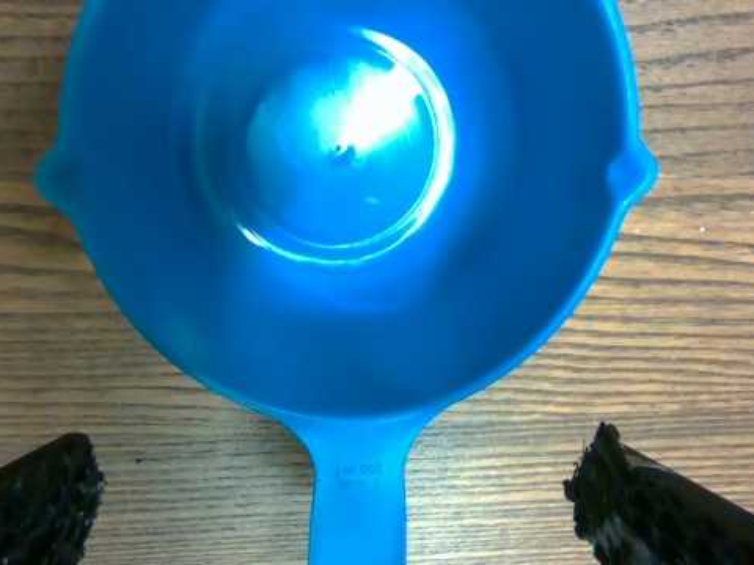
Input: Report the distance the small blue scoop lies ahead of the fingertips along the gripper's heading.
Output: 50 millimeters.
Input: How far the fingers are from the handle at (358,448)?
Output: 6 millimeters.
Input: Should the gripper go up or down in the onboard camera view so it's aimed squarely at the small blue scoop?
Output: Up.
